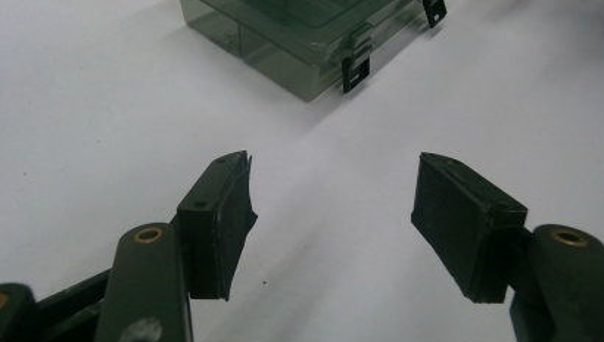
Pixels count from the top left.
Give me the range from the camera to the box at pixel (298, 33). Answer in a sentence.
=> It's about 7.3 inches away.
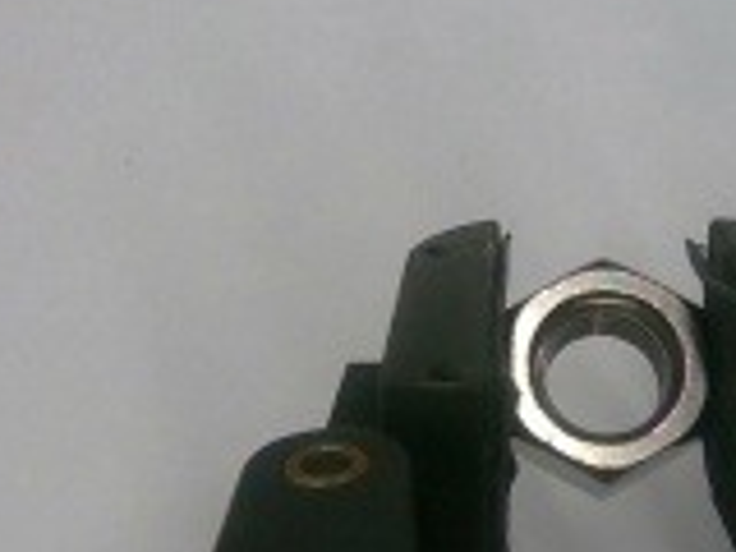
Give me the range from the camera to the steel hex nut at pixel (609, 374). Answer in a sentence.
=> It's about 5.0 inches away.
